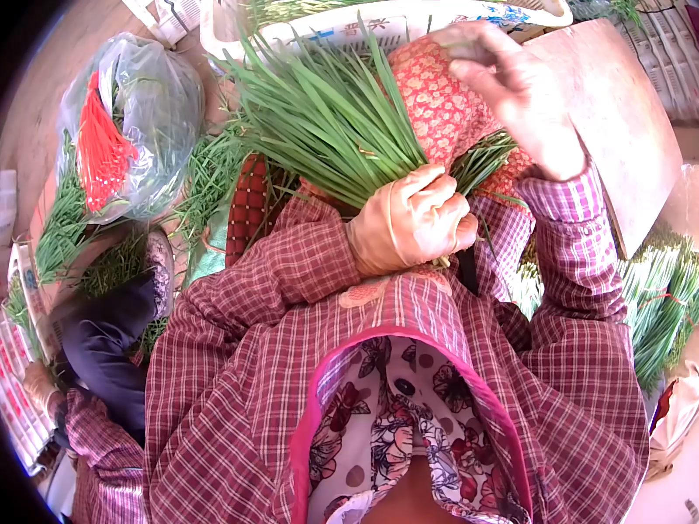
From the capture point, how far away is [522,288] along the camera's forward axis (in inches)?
18.67

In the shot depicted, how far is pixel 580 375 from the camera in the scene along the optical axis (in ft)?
0.48

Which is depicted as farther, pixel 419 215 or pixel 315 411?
pixel 419 215

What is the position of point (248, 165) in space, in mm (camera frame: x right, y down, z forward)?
(-162, -151, 383)

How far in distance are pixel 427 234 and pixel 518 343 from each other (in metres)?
0.20

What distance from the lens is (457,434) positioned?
0.12 m

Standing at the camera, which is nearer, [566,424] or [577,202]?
[566,424]

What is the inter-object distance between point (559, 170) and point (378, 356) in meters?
0.19

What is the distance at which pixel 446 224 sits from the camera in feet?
0.67

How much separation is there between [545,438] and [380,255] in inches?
8.08

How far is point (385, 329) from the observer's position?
0.370ft

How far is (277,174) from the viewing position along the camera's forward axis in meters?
0.39

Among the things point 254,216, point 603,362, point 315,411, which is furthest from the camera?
point 254,216

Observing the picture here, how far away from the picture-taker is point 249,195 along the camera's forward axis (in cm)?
38.8

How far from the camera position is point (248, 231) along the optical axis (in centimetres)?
40.7

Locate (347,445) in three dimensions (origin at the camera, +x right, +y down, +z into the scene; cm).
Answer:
(-0.5, 10.1, 12.5)

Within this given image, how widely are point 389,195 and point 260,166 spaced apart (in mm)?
261

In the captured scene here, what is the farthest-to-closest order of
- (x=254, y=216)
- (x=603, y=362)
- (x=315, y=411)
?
1. (x=254, y=216)
2. (x=603, y=362)
3. (x=315, y=411)

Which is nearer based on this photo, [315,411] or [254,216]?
[315,411]

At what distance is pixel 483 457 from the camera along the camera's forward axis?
11.3cm

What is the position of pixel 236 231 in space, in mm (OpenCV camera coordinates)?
(-182, -50, 403)

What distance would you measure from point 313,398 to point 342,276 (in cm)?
15.1

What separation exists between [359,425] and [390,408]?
22mm
